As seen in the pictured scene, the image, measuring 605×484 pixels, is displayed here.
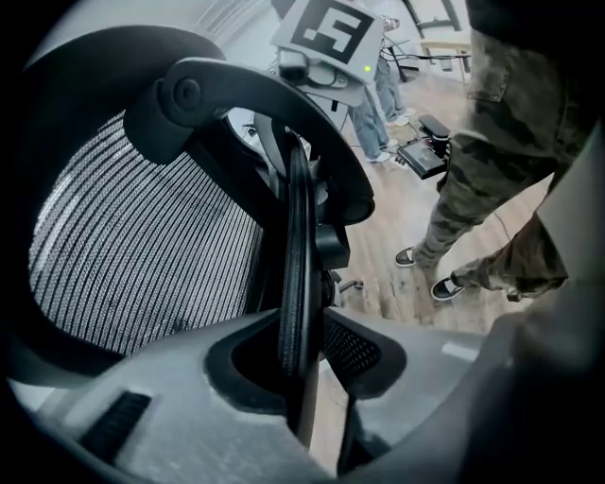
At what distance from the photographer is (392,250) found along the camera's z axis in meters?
0.787

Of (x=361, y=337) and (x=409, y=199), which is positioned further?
(x=409, y=199)

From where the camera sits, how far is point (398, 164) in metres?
0.977

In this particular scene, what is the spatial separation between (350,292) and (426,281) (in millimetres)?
449

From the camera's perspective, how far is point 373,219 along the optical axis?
0.948 meters

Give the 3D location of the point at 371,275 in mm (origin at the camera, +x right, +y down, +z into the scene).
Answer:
(419, 217, 814)

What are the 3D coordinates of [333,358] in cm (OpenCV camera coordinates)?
(2.2, 8.6, 8.5)

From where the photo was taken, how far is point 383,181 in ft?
3.322

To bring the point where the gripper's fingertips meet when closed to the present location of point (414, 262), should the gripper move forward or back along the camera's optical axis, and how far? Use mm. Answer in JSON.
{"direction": "forward", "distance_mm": 571}

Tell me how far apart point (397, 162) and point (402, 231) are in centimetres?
66.4

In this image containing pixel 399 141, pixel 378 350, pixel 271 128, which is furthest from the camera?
pixel 399 141

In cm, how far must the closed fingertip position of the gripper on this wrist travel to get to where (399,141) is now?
163.4

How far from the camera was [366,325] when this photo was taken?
0.071m

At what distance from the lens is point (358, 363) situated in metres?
0.063

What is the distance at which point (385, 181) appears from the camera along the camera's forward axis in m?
1.003

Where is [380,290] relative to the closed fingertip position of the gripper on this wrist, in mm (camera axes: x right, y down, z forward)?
(442, 239, 632)

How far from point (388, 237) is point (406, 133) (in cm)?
114.6

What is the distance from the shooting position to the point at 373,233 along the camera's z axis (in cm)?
90.8

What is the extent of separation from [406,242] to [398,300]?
0.342 meters

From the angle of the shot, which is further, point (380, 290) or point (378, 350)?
point (380, 290)

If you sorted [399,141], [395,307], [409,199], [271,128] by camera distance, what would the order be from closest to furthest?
1. [271,128]
2. [395,307]
3. [409,199]
4. [399,141]

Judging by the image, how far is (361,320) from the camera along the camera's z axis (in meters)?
0.077

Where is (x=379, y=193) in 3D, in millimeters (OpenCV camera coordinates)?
(594, -364, 999)

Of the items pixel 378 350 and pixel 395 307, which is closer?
pixel 378 350

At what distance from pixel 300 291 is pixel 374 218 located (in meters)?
1.017

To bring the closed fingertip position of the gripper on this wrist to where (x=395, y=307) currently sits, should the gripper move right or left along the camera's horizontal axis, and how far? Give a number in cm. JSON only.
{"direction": "right", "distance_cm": 49.4}

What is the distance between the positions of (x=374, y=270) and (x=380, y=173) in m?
0.824
